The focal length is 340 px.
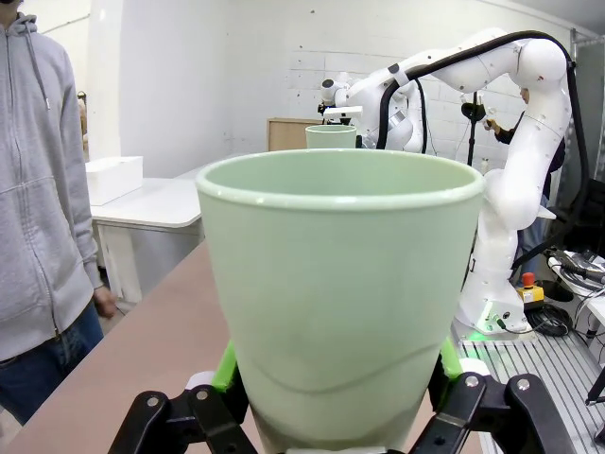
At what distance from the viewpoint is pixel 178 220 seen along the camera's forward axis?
109.2 centimetres

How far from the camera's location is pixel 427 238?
6.6 cm

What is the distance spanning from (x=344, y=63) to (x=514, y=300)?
10.358 feet

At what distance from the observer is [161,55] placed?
206.1 centimetres

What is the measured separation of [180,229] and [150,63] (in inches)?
60.40

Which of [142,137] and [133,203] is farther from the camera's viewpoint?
[142,137]

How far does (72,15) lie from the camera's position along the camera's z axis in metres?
2.387

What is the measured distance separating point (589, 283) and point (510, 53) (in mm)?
753

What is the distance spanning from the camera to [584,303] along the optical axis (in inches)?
29.56

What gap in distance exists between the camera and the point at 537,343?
0.729 metres

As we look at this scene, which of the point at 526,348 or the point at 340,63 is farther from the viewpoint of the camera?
the point at 340,63

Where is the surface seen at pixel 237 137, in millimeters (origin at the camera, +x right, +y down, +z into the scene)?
(-713, -1034, 3582)

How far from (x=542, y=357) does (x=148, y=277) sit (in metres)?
2.160

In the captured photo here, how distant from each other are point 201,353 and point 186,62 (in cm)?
257.7

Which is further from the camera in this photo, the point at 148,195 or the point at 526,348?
the point at 148,195

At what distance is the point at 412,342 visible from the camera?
3.11 inches

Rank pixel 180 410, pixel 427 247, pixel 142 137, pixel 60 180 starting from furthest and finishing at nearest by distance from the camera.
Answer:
pixel 142 137 → pixel 60 180 → pixel 180 410 → pixel 427 247

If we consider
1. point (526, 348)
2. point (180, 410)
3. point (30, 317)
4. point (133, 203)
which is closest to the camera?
point (180, 410)

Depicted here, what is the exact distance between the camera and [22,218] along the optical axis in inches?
16.53

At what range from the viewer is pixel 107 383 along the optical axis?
415 millimetres

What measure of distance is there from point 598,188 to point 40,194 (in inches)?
137.00

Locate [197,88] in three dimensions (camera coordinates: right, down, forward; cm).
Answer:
(-90.8, -123.3, 265.9)

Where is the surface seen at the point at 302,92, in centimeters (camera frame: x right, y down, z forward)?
(-0.5, -147.2, 339.1)
